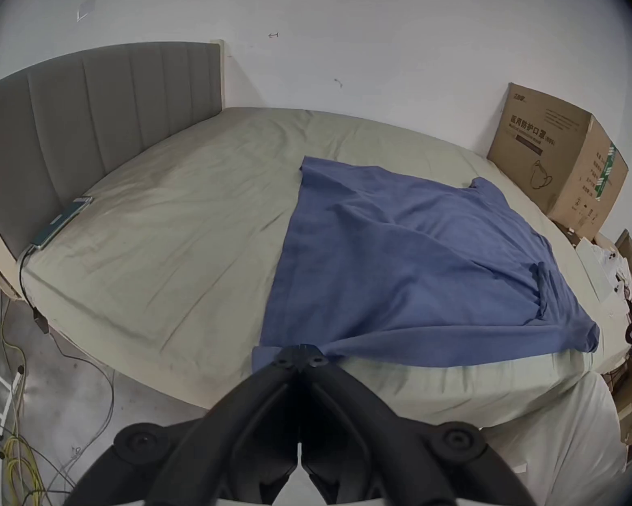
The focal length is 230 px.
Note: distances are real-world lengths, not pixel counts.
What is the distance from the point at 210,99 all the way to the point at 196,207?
83.6 centimetres

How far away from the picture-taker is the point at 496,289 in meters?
0.29

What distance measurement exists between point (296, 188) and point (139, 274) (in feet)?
0.96

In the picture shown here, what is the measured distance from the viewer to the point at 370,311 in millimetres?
234

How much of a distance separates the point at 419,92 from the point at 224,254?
1.21m

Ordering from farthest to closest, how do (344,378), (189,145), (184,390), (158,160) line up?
1. (189,145)
2. (158,160)
3. (184,390)
4. (344,378)

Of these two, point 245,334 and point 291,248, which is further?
point 291,248

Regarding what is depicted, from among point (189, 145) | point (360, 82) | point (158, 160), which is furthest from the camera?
point (360, 82)

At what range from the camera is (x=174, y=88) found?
0.57 meters

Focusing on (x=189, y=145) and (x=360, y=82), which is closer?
(x=189, y=145)

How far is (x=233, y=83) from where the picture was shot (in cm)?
93.3

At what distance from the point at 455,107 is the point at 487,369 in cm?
127.5

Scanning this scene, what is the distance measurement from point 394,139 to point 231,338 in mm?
872

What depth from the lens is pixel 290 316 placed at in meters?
0.22

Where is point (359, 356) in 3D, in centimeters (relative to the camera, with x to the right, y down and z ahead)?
(4.1, 9.5, 19.7)

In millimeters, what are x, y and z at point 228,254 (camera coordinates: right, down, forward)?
(-107, 2, 271)

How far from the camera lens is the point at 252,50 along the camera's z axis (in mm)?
817

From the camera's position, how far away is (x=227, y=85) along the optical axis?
938 mm

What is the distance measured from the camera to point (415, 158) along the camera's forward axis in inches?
25.93

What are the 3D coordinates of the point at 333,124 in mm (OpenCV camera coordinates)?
(76, -504, 818)

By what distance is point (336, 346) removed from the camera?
0.20 meters

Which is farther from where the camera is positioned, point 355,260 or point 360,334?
point 355,260

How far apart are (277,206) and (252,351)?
9.24 inches
